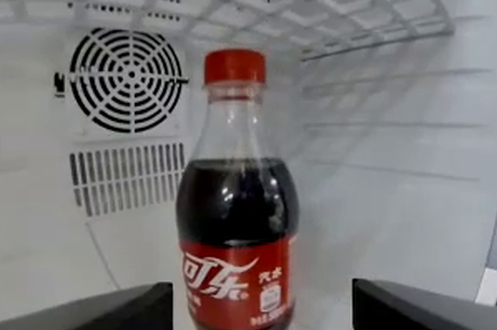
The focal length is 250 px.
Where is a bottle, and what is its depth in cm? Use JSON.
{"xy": [236, 204], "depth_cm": 11.6}
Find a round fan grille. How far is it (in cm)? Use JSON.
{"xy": [128, 82], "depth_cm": 15.8}
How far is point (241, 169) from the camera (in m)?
0.107
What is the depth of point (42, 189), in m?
0.134
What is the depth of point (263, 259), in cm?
10.5
